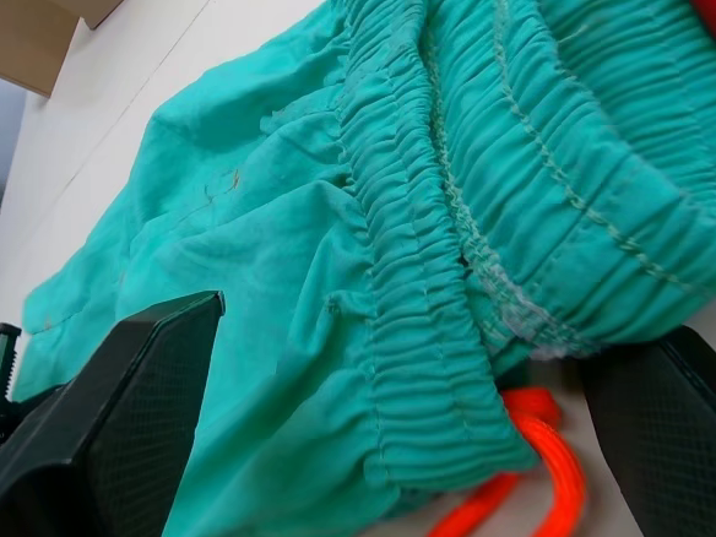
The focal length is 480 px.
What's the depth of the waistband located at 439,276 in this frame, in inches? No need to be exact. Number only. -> 3
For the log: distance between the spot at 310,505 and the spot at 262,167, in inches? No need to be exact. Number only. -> 3
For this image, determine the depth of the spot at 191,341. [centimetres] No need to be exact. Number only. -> 8
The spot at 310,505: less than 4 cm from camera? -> Nope.
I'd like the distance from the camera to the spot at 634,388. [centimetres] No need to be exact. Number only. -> 7
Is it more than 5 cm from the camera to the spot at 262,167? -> Yep.
